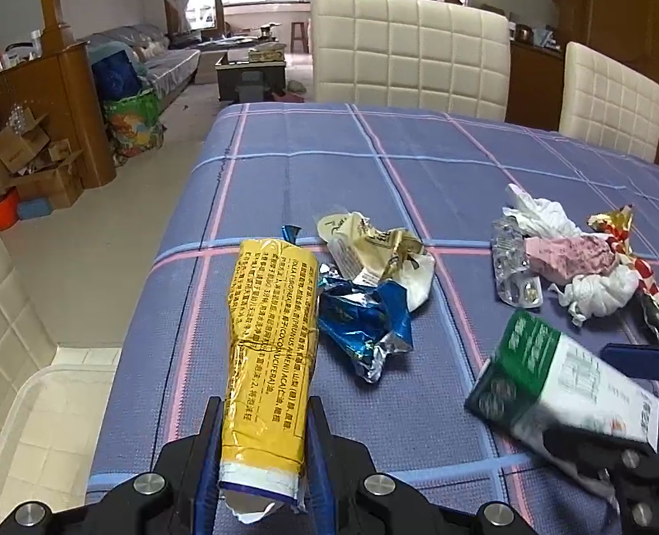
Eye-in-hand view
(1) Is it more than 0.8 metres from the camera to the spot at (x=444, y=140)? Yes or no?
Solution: no
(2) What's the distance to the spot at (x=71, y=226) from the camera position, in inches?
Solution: 65.5 inches or so.
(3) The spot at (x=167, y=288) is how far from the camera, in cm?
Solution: The camera is 23.5 centimetres from the spot at (x=167, y=288).
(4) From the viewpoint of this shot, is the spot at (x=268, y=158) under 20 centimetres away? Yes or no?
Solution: no
